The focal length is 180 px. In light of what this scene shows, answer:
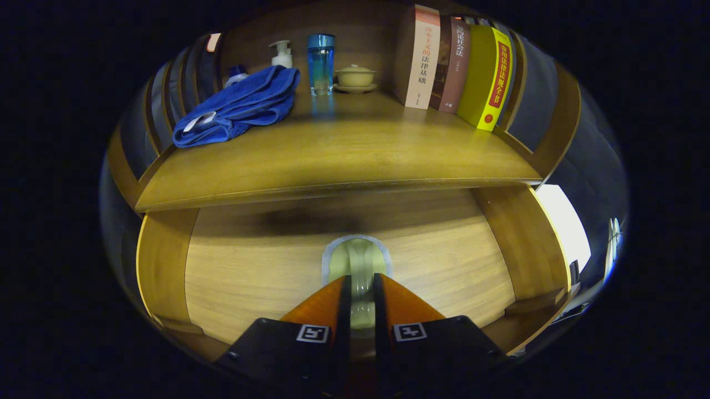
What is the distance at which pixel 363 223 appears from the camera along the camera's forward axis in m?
0.236

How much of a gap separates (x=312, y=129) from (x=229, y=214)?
19.9cm

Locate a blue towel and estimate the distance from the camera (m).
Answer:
[244,105], 0.144 m

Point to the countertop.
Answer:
(333,160)

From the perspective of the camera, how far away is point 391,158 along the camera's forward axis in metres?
0.137

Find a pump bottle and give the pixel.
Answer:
(281, 54)

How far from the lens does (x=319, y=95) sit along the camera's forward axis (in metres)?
0.289

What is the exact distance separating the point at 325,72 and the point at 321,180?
316mm

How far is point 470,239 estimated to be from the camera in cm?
22.5

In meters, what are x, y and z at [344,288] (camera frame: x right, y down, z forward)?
(-0.011, 0.066, 0.115)

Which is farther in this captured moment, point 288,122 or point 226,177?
point 288,122

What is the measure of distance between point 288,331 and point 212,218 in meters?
0.272

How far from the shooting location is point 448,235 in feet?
0.751

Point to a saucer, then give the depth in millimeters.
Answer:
(356, 90), 280 millimeters

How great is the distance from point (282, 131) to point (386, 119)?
12.2cm

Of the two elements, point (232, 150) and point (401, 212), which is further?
point (401, 212)

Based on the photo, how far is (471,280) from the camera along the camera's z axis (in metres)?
0.186

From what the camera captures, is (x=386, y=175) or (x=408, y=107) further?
(x=408, y=107)

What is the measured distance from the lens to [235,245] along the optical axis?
0.660 feet

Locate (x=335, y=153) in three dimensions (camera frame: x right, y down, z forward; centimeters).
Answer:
(-2.0, -4.9, 13.8)

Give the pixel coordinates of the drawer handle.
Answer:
(358, 260)

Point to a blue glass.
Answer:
[321,63]

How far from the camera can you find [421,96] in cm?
22.1
